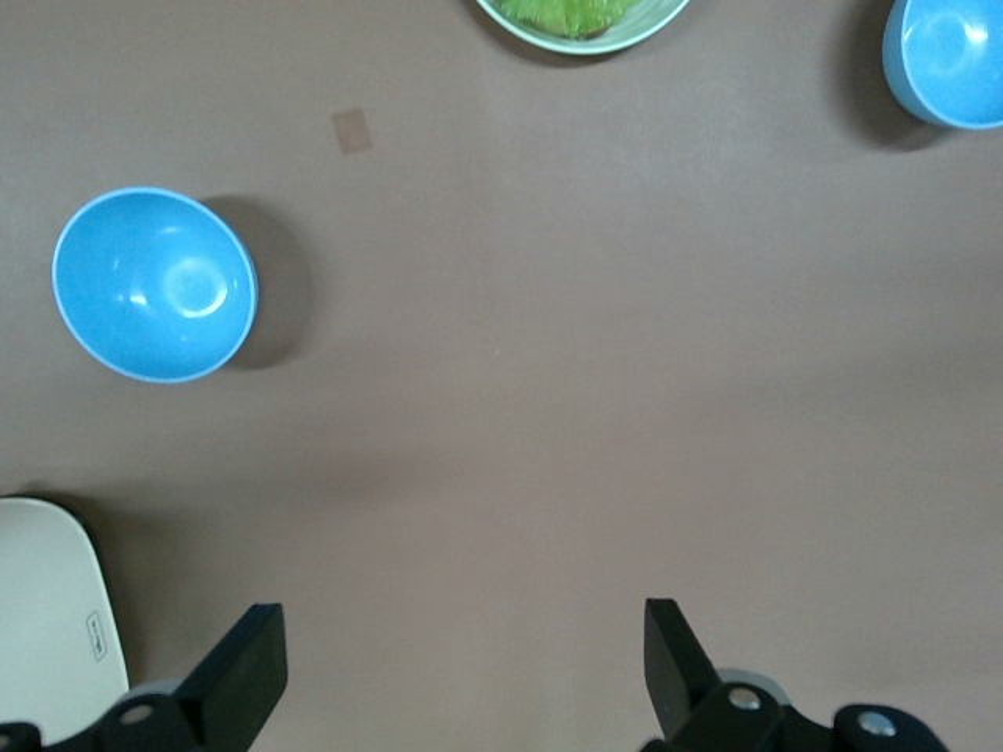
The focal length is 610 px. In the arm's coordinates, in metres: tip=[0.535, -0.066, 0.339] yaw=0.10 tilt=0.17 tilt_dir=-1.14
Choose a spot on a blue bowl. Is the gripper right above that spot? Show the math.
Blue bowl: at (154, 282)
Where the gripper would land: (469, 354)
Error right in the image ~ -0.236 m
Error up in the image ~ 0.065 m
Image right, in the arm's axes = (cos(yaw), sin(yaw)) = (cos(0.10), sin(0.10)) = (0.995, 0.100)
Image up, in the arm's axes = (-sin(yaw), cos(yaw)) = (-0.100, 0.995)
Move = error right * image right + error up * image up = -0.236 * (0.995, 0.100) + 0.065 * (-0.100, 0.995) = (-0.241, 0.041) m
New position = tip + move = (0.535, -0.066) + (-0.241, 0.041) = (0.294, -0.025) m
Length of the move = sqrt((-0.241)**2 + 0.041**2) = 0.244 m
Lined up (within 0.02 m)? 0.244 >= 0.02, so no
